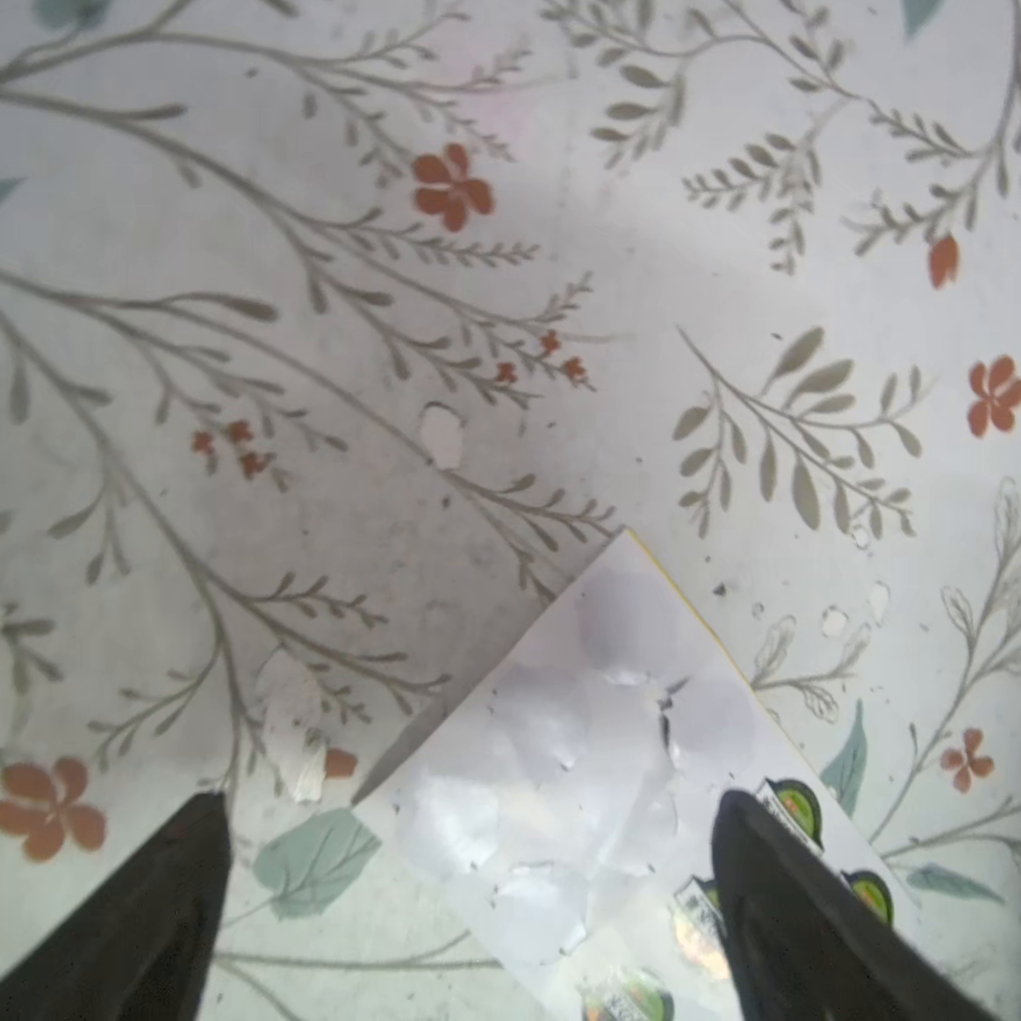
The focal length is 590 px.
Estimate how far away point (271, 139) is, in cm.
10.3
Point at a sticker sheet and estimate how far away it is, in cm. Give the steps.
Position in the image: (552, 807)
Endpoints: (508, 970), (775, 725)
Apparent size = √((775 - 508)² + (970 - 725)²) = 362 px
True size ≈ 7.3 cm
Distance = focal length × true size / apparent size = 590 × 7.3 / 362 = 11.9 cm
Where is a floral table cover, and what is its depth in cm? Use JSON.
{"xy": [224, 305], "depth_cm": 10.3}
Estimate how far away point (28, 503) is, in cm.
10.1
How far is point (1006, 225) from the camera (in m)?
0.126
